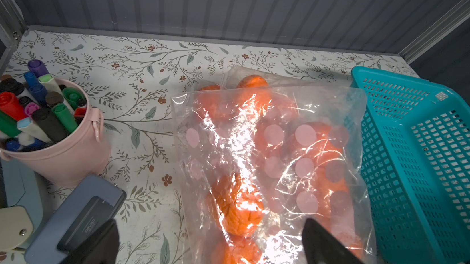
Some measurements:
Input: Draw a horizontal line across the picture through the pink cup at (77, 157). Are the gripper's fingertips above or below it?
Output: Below
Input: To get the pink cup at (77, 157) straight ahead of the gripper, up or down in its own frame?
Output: Down
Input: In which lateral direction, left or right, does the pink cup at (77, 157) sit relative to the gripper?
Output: Left
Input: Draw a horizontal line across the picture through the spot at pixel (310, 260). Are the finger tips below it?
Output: No
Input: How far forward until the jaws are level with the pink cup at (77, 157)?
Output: 4.9 inches
